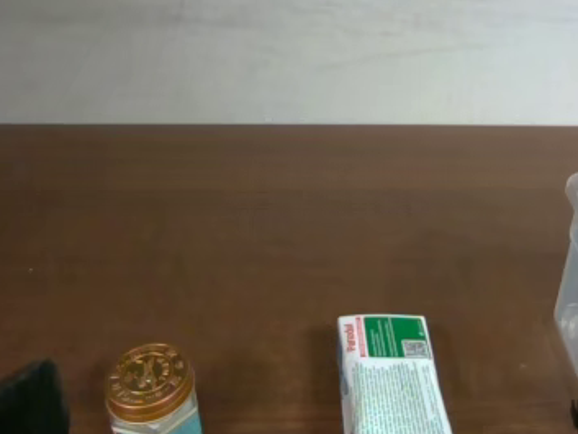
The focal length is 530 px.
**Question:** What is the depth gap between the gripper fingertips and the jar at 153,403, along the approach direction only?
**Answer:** The approach-axis offset between the TCP and the jar at 153,403 is 10 centimetres.

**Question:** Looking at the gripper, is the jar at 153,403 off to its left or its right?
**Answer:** The side of the gripper that the jar at 153,403 is on is the left.

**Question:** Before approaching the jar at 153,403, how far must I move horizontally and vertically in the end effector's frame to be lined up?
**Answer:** In the tool frame, pointing the fingers straight at the jar at 153,403 calls for a shift of 8 centimetres left and 11 centimetres down.

